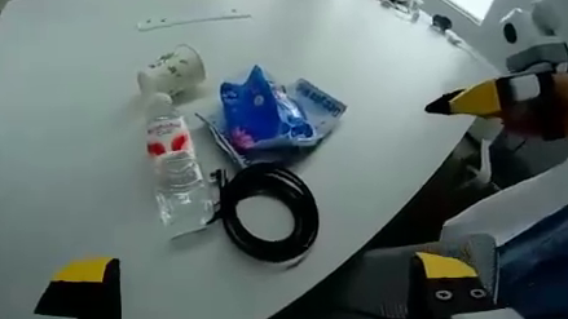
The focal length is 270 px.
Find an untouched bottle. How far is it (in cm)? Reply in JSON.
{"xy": [183, 189], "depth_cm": 25.7}
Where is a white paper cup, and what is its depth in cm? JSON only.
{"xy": [176, 71], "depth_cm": 35.6}
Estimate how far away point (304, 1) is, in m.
0.861
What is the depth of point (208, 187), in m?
0.301
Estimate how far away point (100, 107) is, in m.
0.346
